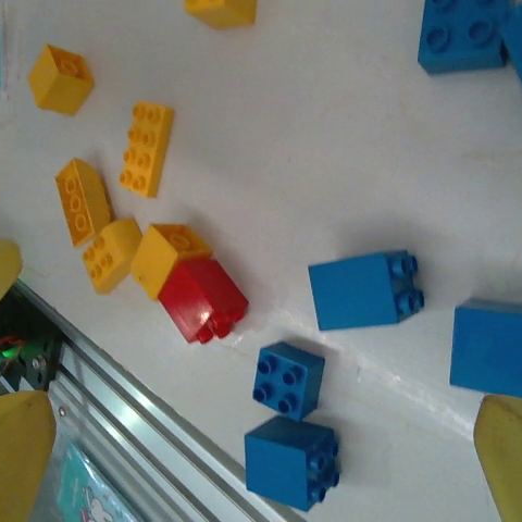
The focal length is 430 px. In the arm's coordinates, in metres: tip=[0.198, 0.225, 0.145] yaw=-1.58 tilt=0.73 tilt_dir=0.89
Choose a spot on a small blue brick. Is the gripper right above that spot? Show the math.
Small blue brick: pixel (513, 350)
Going straight down, the gripper lands at: (424, 323)
Offset right in the image ≈ 0.040 m
Offset up in the image ≈ -0.002 m
Image right, in the arm's axes = (cos(yaw), sin(yaw)) = (cos(-1.58), sin(-1.58)) = (-0.009, -1.000)
Image up, in the arm's axes = (-sin(yaw), cos(yaw)) = (1.000, -0.009)
Move = offset right × image right + offset up × image up = 0.040 × (-0.009, -1.000) + (-0.002) × (1.000, -0.009) = (-0.002, -0.040) m
Target = tip + move = (0.198, 0.225) + (-0.002, -0.040) = (0.196, 0.185) m
Length of the move = √((-0.002)² + (-0.040)²) = 0.040 m
Lined up (within 0.02 m)? 0.040 ≥ 0.02, so no
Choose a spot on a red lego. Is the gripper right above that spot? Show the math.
Red lego: pixel (201, 299)
Going straight down, the gripper lands at: (424, 323)
Offset right in the image ≈ -0.115 m
Offset up in the image ≈ 0.005 m
Image right, in the arm's axes = (cos(yaw), sin(yaw)) = (cos(-1.58), sin(-1.58)) = (-0.009, -1.000)
Image up, in the arm's axes = (-sin(yaw), cos(yaw)) = (1.000, -0.009)
Move = offset right × image right + offset up × image up = -0.115 × (-0.009, -1.000) + 0.005 × (1.000, -0.009) = (0.006, 0.115) m
Target = tip + move = (0.198, 0.225) + (0.006, 0.115) = (0.204, 0.340) m
Length of the move = √(0.006² + 0.115²) = 0.115 m
Lined up (within 0.02 m)? 0.115 ≥ 0.02, so no
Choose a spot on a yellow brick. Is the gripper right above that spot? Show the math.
Yellow brick: pixel (168, 245)
Going straight down, the gripper lands at: (424, 323)
Offset right in the image ≈ -0.142 m
Offset up in the image ≈ 0.036 m
Image right, in the arm's axes = (cos(yaw), sin(yaw)) = (cos(-1.58), sin(-1.58)) = (-0.009, -1.000)
Image up, in the arm's axes = (-sin(yaw), cos(yaw)) = (1.000, -0.009)
Move = offset right × image right + offset up × image up = -0.142 × (-0.009, -1.000) + 0.036 × (1.000, -0.009) = (0.037, 0.142) m
Target = tip + move = (0.198, 0.225) + (0.037, 0.142) = (0.235, 0.367) m
Length of the move = √(0.037² + 0.142²) = 0.147 m
Lined up (within 0.02 m)? 0.147 ≥ 0.02, so no
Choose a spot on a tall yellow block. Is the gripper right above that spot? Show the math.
Tall yellow block: pixel (61, 82)
Going straight down, the gripper lands at: (424, 323)
Offset right in the image ≈ -0.265 m
Offset up in the image ≈ 0.161 m
Image right, in the arm's axes = (cos(yaw), sin(yaw)) = (cos(-1.58), sin(-1.58)) = (-0.009, -1.000)
Image up, in the arm's axes = (-sin(yaw), cos(yaw)) = (1.000, -0.009)
Move = offset right × image right + offset up × image up = -0.265 × (-0.009, -1.000) + 0.161 × (1.000, -0.009) = (0.163, 0.264) m
Target = tip + move = (0.198, 0.225) + (0.163, 0.264) = (0.361, 0.489) m
Length of the move = √(0.163² + 0.264²) = 0.310 m
Lined up (within 0.02 m)? 0.310 ≥ 0.02, so no
